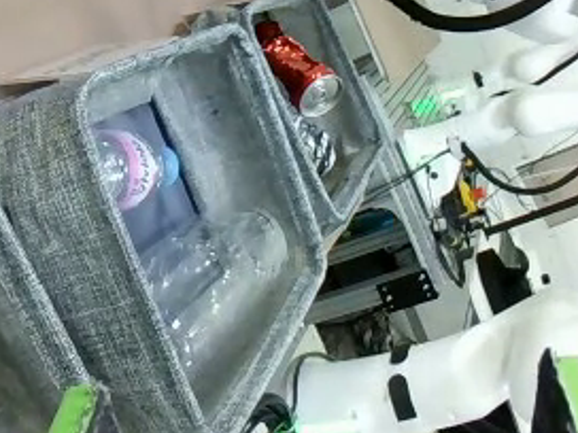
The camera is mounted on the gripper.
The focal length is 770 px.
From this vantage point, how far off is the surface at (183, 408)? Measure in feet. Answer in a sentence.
From the lens, the surface at (183, 408) is about 1.3 ft away.
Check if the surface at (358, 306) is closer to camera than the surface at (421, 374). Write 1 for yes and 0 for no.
0
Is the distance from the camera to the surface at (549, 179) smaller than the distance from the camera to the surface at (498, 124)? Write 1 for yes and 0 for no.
0
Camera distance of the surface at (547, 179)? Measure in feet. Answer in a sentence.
The camera is separated from the surface at (547, 179) by 7.1 ft.
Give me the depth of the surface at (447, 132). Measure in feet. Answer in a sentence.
The range from the camera to the surface at (447, 132) is 6.2 ft.
